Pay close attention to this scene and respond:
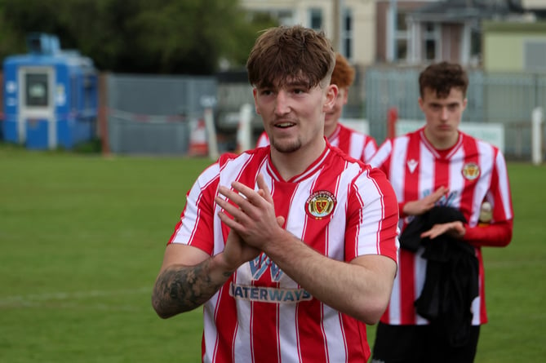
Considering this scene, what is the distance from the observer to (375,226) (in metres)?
6.55

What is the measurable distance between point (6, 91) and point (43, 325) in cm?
4910

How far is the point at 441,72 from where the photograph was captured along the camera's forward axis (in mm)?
11570

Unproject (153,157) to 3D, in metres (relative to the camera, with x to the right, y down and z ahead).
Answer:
(-3.74, -0.74, 61.04)

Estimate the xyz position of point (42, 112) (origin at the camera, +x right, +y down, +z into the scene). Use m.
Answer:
(-7.63, -2.30, 64.95)

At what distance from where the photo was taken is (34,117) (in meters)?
65.0

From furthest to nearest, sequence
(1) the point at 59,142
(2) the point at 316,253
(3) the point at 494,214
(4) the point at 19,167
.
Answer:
(1) the point at 59,142 > (4) the point at 19,167 > (3) the point at 494,214 > (2) the point at 316,253

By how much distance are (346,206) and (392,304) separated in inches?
189

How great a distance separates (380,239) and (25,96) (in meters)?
59.7

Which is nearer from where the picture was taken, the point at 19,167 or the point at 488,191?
the point at 488,191

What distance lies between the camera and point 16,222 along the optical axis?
30.4 metres

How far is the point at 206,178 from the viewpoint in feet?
23.0

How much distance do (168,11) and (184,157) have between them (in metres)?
15.0

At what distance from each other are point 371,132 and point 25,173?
15.0m

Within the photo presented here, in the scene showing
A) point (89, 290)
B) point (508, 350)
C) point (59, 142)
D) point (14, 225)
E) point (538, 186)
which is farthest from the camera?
point (59, 142)

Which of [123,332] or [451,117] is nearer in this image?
[451,117]

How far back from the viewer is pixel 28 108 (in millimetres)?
65375

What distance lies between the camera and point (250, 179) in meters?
6.95

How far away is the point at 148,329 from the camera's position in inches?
674

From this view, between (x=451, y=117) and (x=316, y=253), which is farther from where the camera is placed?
(x=451, y=117)

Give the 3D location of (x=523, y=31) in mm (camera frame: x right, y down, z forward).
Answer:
(8196, -4912, 64112)

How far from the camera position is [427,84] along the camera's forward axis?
1160 centimetres

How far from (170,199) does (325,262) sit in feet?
101
